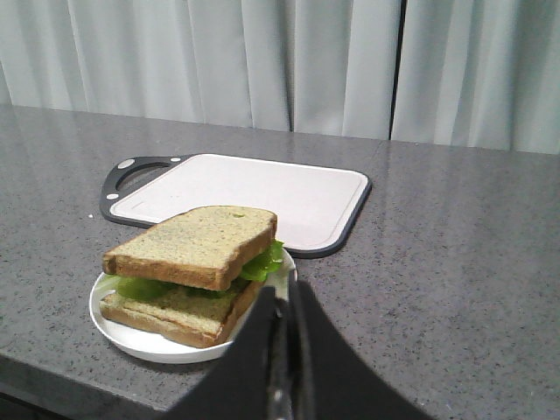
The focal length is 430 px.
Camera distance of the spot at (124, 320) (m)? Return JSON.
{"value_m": 0.365}
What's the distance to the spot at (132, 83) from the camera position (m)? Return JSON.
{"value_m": 0.973}
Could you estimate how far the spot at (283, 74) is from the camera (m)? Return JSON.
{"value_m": 0.839}
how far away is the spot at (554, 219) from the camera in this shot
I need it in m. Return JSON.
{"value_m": 0.525}
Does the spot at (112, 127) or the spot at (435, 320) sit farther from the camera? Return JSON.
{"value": "spot at (112, 127)"}
